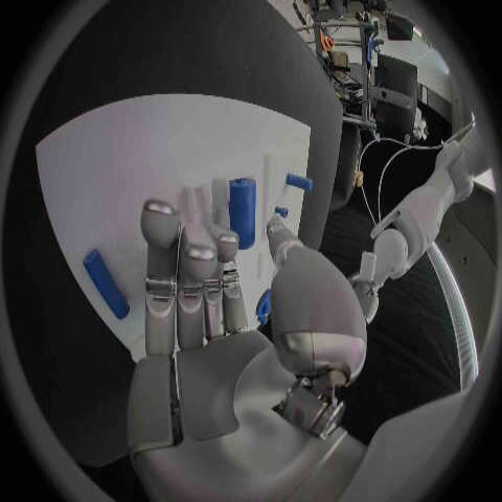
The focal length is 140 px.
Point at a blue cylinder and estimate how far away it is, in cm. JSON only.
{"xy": [243, 190], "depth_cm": 12.4}
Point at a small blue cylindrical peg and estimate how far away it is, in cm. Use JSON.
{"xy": [300, 182], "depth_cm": 19.4}
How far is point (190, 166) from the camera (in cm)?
10.8
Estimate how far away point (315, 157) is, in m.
0.302
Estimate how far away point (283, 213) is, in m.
0.207
